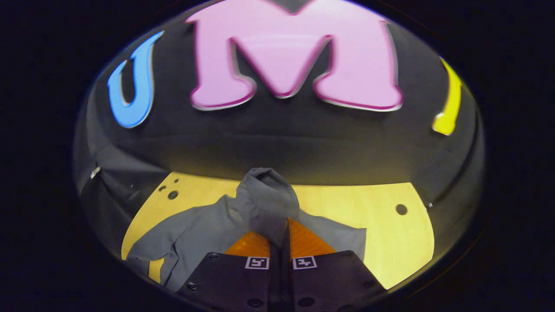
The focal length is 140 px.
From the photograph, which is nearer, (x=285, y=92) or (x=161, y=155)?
(x=285, y=92)

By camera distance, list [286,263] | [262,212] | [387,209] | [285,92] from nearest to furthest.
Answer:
[286,263], [262,212], [285,92], [387,209]

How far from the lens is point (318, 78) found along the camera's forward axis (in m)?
0.164

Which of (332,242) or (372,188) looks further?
(372,188)

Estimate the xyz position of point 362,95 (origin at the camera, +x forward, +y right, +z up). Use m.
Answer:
(0.171, 0.135, 0.117)

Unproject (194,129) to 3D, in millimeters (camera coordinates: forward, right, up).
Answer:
(267, -191, 77)

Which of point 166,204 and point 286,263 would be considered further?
point 166,204

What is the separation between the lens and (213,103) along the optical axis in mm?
204

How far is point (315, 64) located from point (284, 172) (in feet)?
0.991

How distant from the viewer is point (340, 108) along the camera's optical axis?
7.80 inches

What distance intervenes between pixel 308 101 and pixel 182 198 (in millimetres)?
550

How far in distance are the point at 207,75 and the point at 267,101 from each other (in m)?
0.117

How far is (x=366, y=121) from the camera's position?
20.9 centimetres

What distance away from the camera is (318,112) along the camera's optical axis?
21.3 centimetres

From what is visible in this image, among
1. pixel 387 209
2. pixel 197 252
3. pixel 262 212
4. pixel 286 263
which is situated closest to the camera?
pixel 286 263

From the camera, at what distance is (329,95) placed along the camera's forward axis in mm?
182

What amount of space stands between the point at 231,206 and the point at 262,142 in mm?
251

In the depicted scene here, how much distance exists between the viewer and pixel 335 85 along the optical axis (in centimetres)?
16.7

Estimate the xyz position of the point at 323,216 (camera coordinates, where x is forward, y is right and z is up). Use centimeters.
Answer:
(35.0, 12.8, -18.2)

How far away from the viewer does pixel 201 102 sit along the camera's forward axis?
7.98 inches

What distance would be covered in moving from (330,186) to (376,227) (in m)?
0.222

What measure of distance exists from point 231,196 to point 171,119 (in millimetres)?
326

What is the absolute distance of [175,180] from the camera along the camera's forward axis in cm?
51.3
